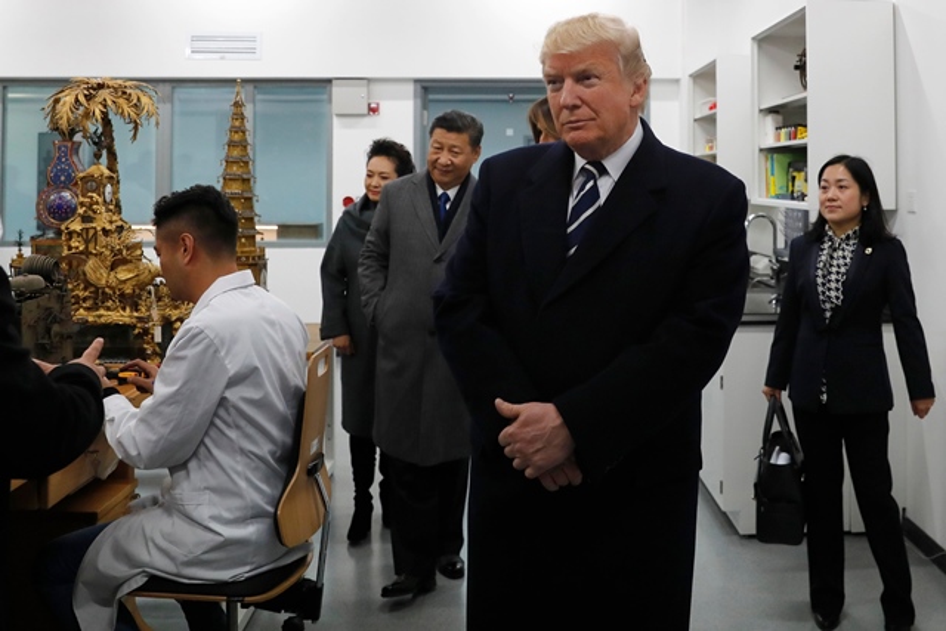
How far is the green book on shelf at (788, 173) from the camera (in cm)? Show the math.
Opposite edges: (785, 151), (785, 199)
True size ≈ 27.3 cm
Size in pixels = 199 - 151 = 48 px
Focal length ≈ 1060 px
Distance = focal length · true size / size in pixels = 1060 · 27.3 / 48 = 602.9 cm
